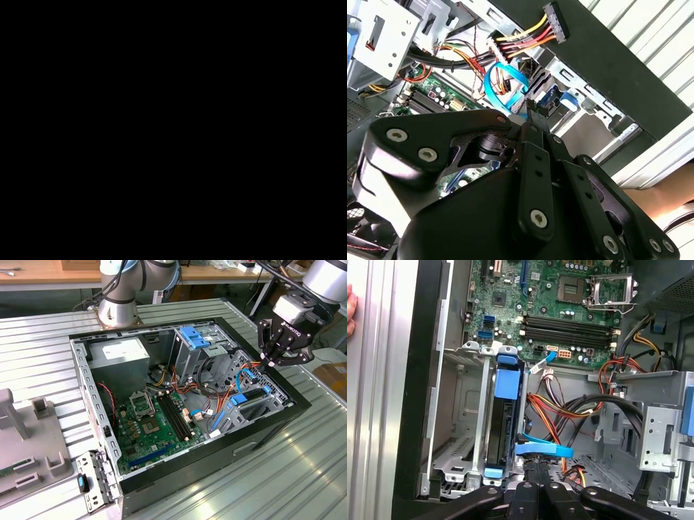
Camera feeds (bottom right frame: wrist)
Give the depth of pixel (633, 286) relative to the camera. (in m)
around 0.328 meters

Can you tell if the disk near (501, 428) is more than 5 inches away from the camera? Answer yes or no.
yes

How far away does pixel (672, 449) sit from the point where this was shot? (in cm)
around 20.7 centimeters

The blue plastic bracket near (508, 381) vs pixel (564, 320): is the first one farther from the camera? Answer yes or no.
no

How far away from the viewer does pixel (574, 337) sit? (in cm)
around 34.6 centimeters

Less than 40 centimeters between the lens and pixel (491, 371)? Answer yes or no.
yes

